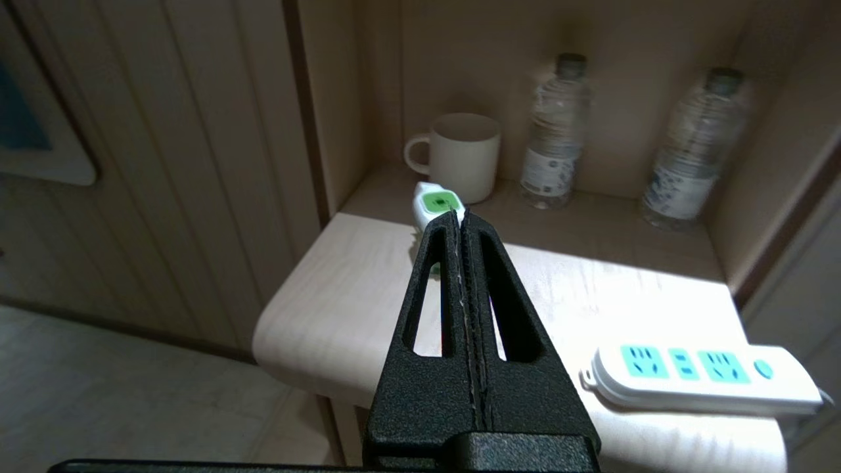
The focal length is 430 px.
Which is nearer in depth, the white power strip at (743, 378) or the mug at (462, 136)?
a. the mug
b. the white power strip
b
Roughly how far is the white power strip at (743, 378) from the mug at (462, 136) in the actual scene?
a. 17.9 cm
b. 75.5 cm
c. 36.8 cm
c
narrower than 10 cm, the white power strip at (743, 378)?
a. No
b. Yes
b
